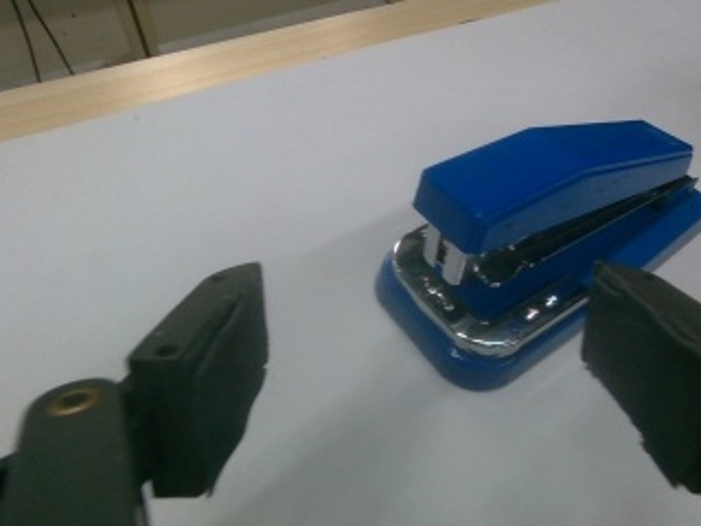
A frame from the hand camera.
Please tell me whether the point at column 5, row 211 or the point at column 301, row 86 is farther from the camera.
[1] the point at column 5, row 211
[2] the point at column 301, row 86
[2]

Where along the depth axis is the point at column 564, row 371, counting from the camera?
[1] 15 inches
[2] 24 inches
[3] 9 inches
[4] 6 inches
[4]

Checking: how far is the point at column 31, row 224 from my camera right now?
[1] 12 inches
[2] 3 inches
[3] 5 inches
[4] 8 inches
[4]

For the log: distance between the point at column 301, row 86 and the point at column 31, row 224?
[1] 1 inch
[2] 12 inches
[3] 3 inches
[4] 6 inches
[4]

Find the distance between the point at column 259, row 294 and the camera.
[1] 2 inches
[2] 6 inches
[3] 4 inches
[4] 1 inch
[3]

Verify: the point at column 18, row 84 has smaller depth from the camera than the point at column 515, row 165.
[1] No
[2] Yes
[1]

